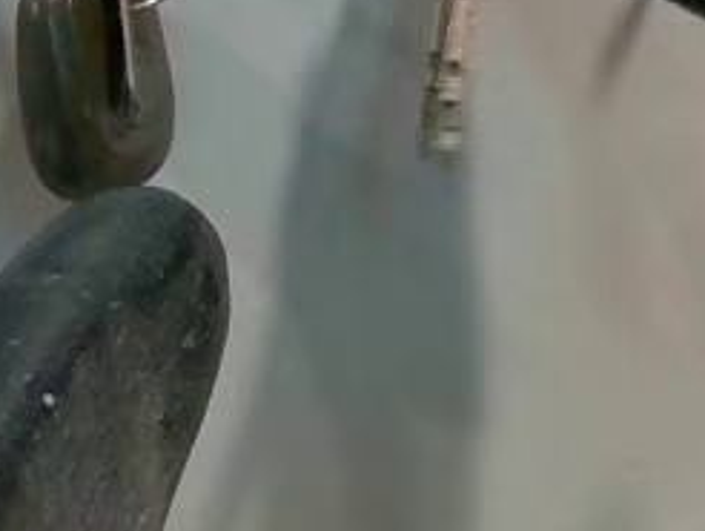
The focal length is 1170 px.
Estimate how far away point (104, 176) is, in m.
0.164
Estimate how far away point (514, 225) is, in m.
0.215
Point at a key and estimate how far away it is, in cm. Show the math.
Location: (93, 64)
Opposite edges: (19, 87), (170, 68)
Size in the image = √((170 - 19)² + (87 - 68)²) = 152 px
Real size ≈ 2.2 cm
Depth = focal length · real size / size in the image = 1170 · 2.2 / 152 = 16.9 cm
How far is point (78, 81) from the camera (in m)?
0.159
